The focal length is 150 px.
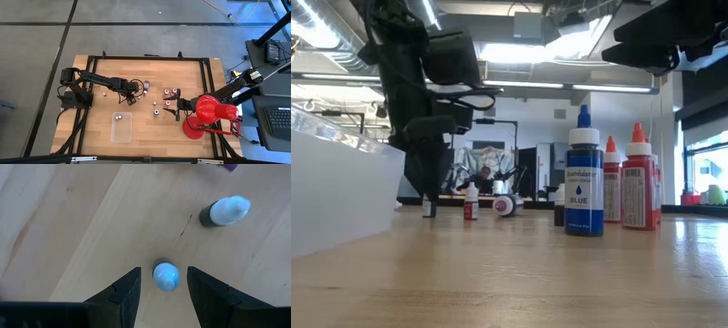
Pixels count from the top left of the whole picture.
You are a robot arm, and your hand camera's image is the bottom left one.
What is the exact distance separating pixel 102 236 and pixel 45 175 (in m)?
0.073

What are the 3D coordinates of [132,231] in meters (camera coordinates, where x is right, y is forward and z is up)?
(-0.013, 0.129, 0.014)

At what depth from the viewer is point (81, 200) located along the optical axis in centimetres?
12.8

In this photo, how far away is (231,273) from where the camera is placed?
0.427 ft

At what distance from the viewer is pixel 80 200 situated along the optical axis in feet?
0.421

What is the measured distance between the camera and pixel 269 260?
12.9cm

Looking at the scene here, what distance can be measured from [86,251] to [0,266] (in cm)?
8.0

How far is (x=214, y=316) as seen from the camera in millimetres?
69

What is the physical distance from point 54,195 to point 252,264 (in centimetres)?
18.6

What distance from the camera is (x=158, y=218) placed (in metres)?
0.129

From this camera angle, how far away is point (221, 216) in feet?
0.318

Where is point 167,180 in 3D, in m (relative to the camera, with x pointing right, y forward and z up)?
(0.018, 0.127, 0.058)

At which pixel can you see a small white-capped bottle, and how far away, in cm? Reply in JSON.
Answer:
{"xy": [165, 276], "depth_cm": 9.5}

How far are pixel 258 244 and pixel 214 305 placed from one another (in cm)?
9.4

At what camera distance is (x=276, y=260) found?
12.9cm
